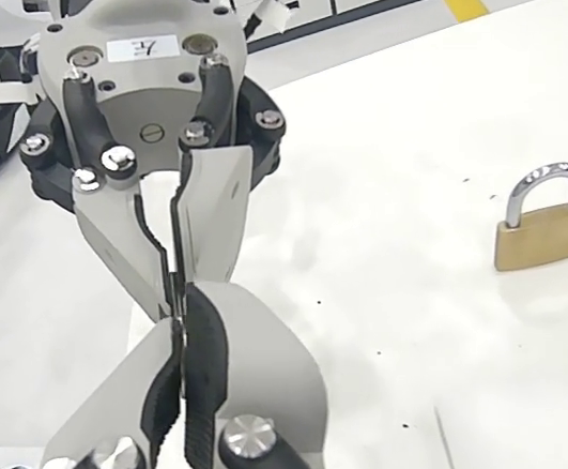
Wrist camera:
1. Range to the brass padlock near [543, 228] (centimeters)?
~29.7 cm
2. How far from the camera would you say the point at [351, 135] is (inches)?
~17.6 in
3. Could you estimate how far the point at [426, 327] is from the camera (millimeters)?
~301 mm
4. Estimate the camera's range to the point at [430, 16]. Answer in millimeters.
~2227 mm
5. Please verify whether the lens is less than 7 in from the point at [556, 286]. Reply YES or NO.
NO
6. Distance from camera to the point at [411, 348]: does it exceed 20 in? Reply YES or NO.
NO
